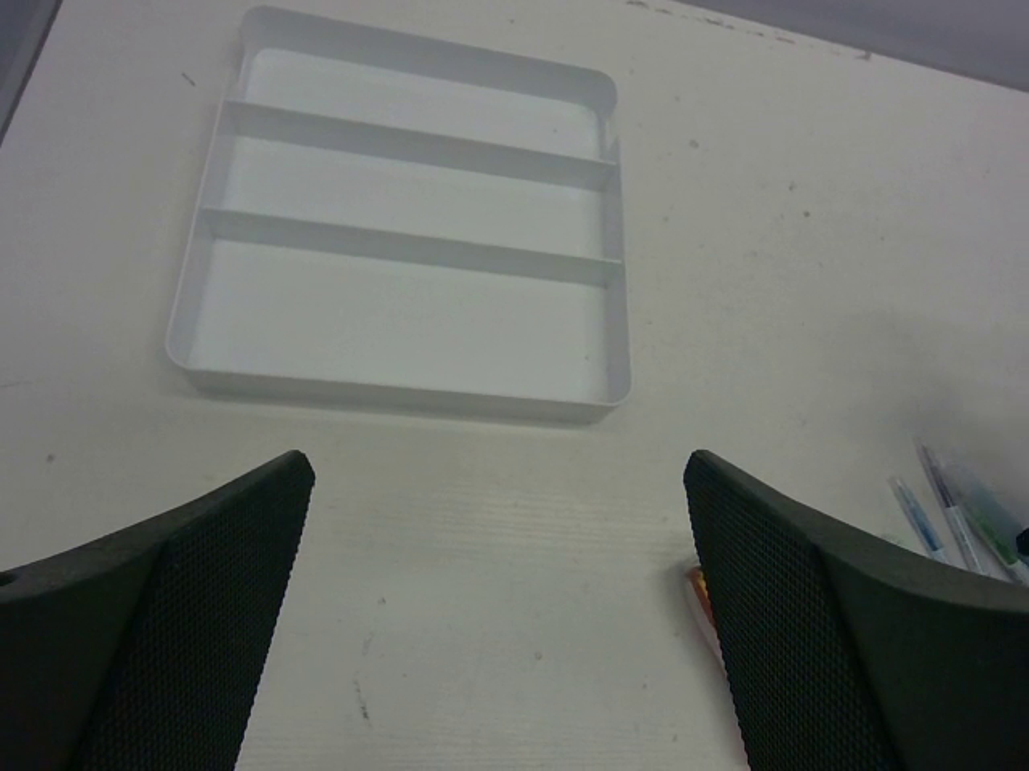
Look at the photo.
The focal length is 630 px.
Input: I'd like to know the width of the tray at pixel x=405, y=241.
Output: 271 mm
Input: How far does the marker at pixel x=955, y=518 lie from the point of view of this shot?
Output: 439 mm
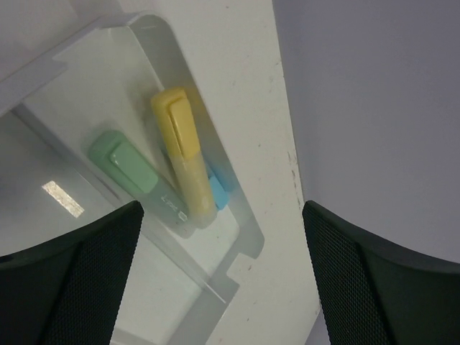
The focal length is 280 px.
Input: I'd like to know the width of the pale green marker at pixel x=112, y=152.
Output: 22 mm
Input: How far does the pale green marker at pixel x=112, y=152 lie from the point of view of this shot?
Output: 162 mm
